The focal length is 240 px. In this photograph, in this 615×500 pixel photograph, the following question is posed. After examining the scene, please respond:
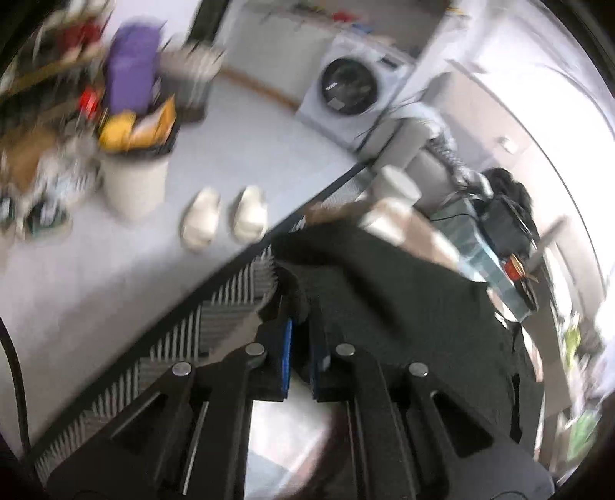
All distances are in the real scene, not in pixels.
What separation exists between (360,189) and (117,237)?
157.0 cm

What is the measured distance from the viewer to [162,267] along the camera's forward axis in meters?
0.71

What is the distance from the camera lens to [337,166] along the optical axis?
180.0 centimetres

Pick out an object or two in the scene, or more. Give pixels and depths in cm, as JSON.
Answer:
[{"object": "striped rug", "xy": [173, 339], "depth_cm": 58.1}, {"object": "sweater", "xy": [404, 308], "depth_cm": 20.6}, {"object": "bin", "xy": [135, 180], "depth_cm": 62.0}]

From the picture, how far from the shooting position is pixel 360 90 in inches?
73.97

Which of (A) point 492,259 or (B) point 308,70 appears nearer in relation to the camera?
(A) point 492,259

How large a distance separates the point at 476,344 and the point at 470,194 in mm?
1748

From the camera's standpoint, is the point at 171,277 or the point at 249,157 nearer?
the point at 171,277

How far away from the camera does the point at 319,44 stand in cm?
186.0

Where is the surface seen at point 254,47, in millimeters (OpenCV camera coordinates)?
(-546, -2357, 2116)

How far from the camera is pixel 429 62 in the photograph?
148.2 cm

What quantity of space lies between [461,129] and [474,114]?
251 millimetres

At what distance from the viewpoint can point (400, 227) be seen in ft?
1.21

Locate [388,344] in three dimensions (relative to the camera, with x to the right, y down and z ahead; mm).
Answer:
(75, 86, 179)

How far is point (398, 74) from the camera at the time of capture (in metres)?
1.65

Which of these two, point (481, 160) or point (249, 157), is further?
point (481, 160)

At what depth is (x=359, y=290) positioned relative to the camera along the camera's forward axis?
20.6cm

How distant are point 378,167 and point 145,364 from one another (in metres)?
2.00
